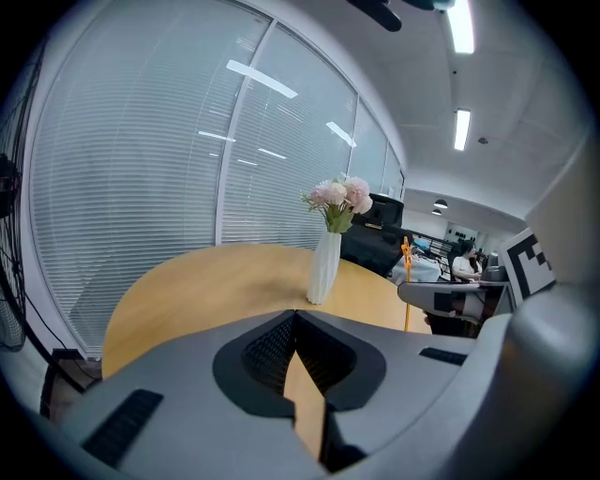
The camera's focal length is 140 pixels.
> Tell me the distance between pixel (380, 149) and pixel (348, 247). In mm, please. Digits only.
1899
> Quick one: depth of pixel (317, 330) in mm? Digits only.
79
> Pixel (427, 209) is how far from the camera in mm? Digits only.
3724
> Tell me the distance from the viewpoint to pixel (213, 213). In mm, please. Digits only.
660
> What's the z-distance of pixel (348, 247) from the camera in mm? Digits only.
910
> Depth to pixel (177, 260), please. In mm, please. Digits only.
457
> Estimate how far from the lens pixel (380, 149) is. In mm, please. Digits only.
1769
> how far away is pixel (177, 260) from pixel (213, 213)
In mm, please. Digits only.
300
